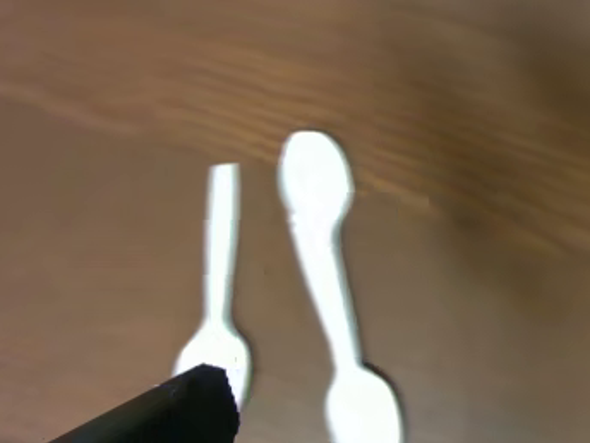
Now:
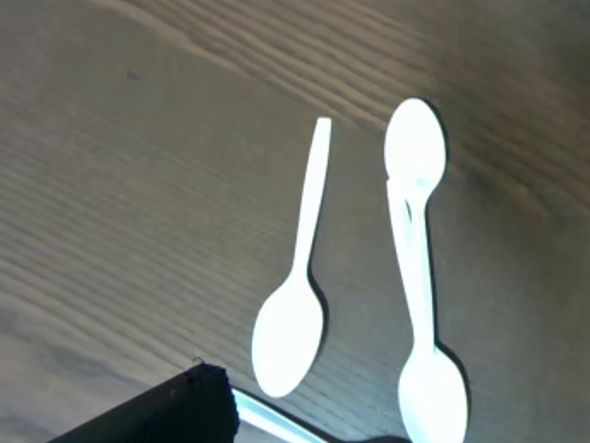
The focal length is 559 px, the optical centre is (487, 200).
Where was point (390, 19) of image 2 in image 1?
[276, 60]
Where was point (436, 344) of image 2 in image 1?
[363, 365]
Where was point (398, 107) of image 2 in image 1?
[288, 141]
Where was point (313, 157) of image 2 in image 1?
[215, 204]
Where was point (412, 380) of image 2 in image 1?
[340, 403]
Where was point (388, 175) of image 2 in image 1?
[289, 209]
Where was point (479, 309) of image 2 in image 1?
[398, 324]
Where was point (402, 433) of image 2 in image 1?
out of view
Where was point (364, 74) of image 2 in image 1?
[257, 117]
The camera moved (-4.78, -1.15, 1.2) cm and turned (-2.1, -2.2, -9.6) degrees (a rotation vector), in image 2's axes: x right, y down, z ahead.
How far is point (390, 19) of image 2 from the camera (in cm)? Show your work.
In image 1: (276, 60)
Lens distortion: small
With the camera's turn undone = (276, 60) rotated by (2.1, 2.2, 9.6) degrees = (326, 9)
Parallax in x = 326 - 390 = -64 px
Pixels from centre = 326 - 487 = -161 px
Depth = (focal length * move right - pixels from centre * move ahead) / parallax = (559 * (-4.78) - (-161) * 1.2) / (-64) = (-2672.02 - (-193.2)) / (-64) = -2478.82 / (-64) = 38.7 cm
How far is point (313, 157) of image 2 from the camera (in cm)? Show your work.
In image 1: (215, 204)
Lens distortion: small
With the camera's turn undone = (215, 204) rotated by (2.1, 2.2, 9.6) degrees = (245, 141)
Parallax in x = 245 - 313 = -68 px
Pixels from centre = 245 - 487 = -242 px
Depth = (focal length * move right - pixels from centre * move ahead) / parallax = (559 * (-4.78) - (-242) * 1.2) / (-68) = (-2672.02 - (-290.4)) / (-68) = -2381.62 / (-68) = 35.0 cm
